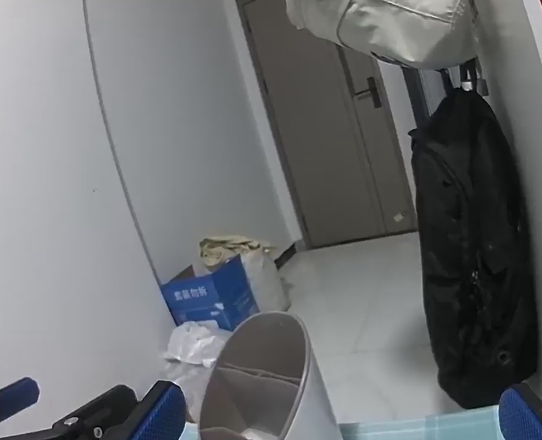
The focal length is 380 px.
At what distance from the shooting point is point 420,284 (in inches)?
64.49

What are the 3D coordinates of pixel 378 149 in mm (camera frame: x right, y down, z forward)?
(709, -492, 2437)

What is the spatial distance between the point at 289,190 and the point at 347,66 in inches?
38.54

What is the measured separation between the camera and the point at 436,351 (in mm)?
496

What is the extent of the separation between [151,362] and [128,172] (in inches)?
30.82

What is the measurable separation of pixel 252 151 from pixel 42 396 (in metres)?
1.97

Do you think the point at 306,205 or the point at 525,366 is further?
the point at 306,205

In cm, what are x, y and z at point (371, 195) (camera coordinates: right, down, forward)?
(69.5, -17.5, 256.0)

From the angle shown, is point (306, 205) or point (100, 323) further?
point (306, 205)

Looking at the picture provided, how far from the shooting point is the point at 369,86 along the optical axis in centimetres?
232.6

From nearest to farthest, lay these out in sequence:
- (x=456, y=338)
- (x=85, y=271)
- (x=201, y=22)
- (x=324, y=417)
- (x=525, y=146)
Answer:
(x=324, y=417) → (x=525, y=146) → (x=456, y=338) → (x=85, y=271) → (x=201, y=22)

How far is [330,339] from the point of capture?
56.21 inches

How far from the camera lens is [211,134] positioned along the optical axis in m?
2.12

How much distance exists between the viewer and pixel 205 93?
6.945 ft

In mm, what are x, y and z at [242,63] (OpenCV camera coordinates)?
(-242, -1126, 2540)

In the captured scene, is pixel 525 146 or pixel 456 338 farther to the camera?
pixel 456 338

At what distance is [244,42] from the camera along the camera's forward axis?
2489mm

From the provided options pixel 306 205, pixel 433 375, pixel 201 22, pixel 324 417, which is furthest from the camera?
pixel 306 205

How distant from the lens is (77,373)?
1098mm

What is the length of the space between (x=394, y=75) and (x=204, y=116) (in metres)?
1.23

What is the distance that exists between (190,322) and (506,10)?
4.879ft

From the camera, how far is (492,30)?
33.4 cm

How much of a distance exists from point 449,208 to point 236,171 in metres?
1.97
